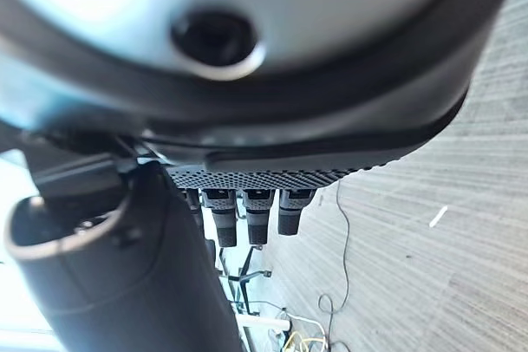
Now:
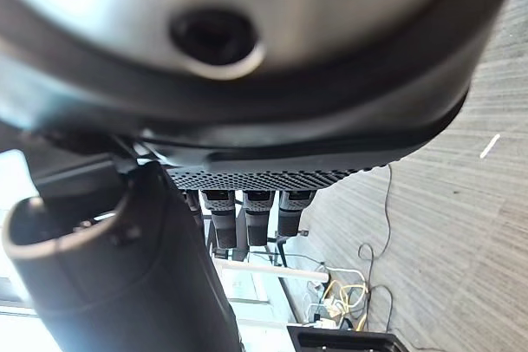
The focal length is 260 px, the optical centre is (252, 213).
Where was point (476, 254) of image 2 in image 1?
[429, 323]
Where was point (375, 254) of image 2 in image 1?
[335, 307]
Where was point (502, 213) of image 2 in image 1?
[452, 285]
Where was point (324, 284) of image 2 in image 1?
[285, 333]
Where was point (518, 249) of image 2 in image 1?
[468, 324]
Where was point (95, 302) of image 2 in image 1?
moved
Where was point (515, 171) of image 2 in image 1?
[462, 244]
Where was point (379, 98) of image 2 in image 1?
on the gripper
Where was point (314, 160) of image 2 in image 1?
on the gripper
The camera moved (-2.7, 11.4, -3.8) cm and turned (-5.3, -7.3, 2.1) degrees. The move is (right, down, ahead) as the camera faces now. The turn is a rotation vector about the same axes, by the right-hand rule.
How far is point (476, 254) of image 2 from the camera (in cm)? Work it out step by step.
Same point in image 1: (429, 323)
Lens distortion: small
With the camera's turn undone = (429, 323) rotated by (5.3, 7.3, -2.1) degrees = (479, 298)
Shift in y = 298 − 254 = 44 px
Pixels from centre = 298 − 213 = 85 px
Depth = (focal length × move down − pixels from centre × move ahead) / shift = (260 × 11.4 − 85 × (-3.8)) / 44 = (2964 − (-323)) / 44 = 3287 / 44 = 74.7 cm
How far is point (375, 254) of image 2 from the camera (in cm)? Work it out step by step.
Same point in image 1: (335, 307)
Lens distortion: small
With the camera's turn undone = (335, 307) rotated by (5.3, 7.3, -2.1) degrees = (373, 281)
Shift in y = 281 − 254 = 27 px
Pixels from centre = 281 − 213 = 68 px
Depth = (focal length × move down − pixels from centre × move ahead) / shift = (260 × 11.4 − 68 × (-3.8)) / 27 = (2964 − (-258.4)) / 27 = 3222.4 / 27 = 119.3 cm
